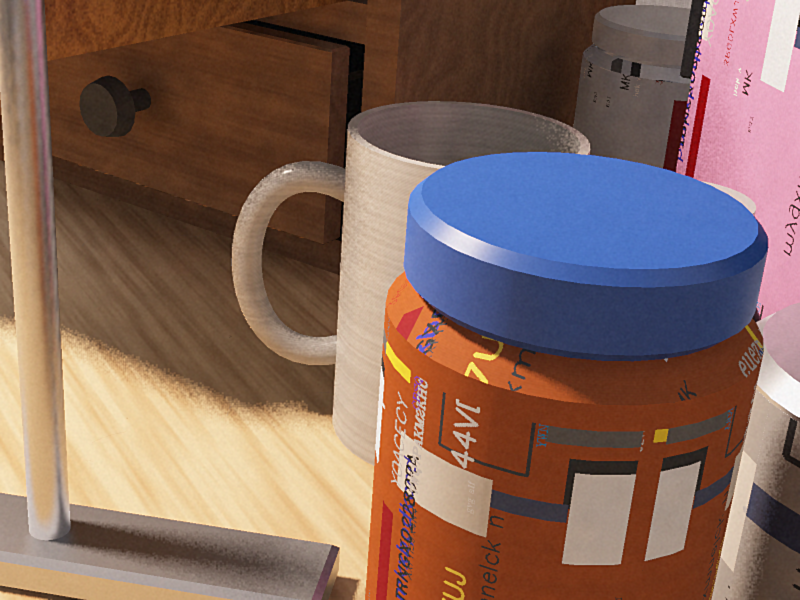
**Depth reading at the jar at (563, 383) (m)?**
Approx. 0.184 m.

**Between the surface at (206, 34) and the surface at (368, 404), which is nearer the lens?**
The surface at (368, 404).

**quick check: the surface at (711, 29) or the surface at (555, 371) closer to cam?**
The surface at (555, 371).

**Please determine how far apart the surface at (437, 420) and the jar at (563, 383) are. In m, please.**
Approx. 0.023 m.

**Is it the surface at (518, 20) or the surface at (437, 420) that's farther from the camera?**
The surface at (518, 20).

